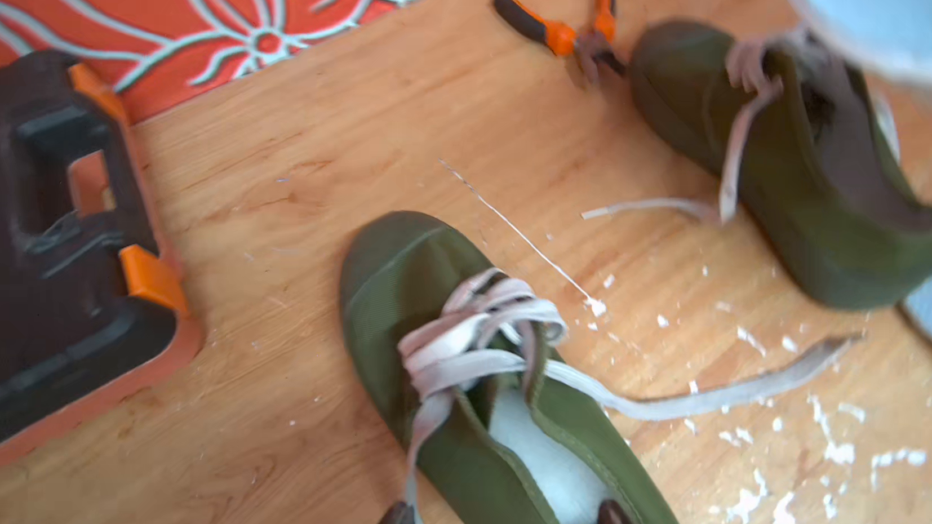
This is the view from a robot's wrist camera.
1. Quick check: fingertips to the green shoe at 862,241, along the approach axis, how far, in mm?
about 139 millimetres
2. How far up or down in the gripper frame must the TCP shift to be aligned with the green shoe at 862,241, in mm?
up: 23 millimetres
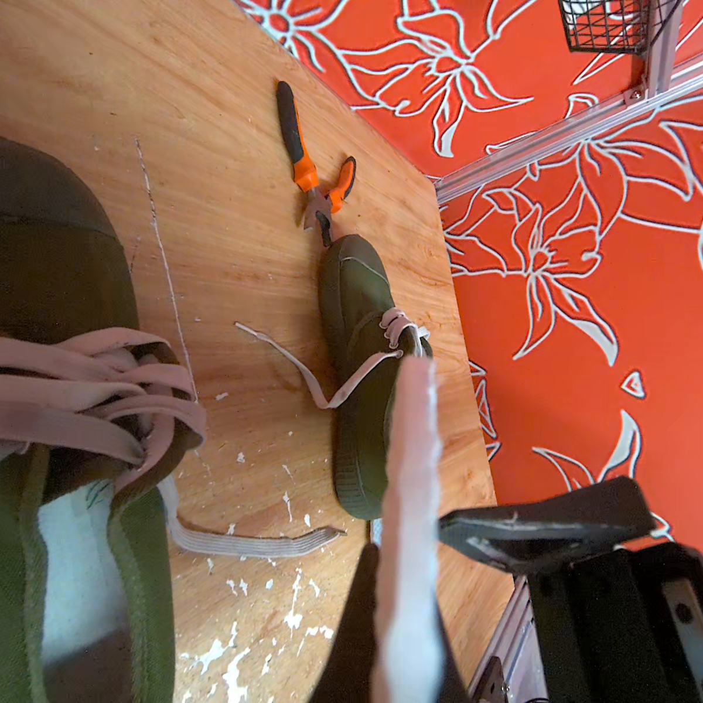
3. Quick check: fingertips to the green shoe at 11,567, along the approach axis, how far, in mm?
about 27 millimetres
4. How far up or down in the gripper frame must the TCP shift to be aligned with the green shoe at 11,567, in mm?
down: 40 millimetres
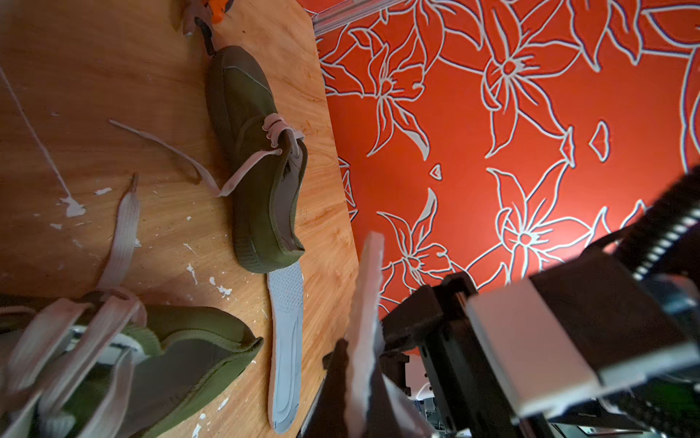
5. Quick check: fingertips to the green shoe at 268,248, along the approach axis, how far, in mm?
about 164 millimetres
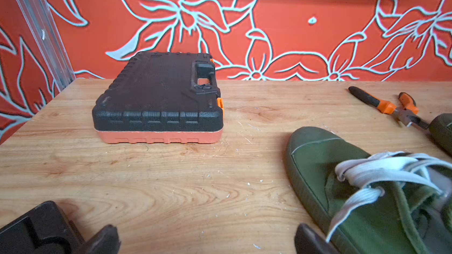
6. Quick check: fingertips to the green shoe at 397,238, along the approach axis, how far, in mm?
about 28 millimetres
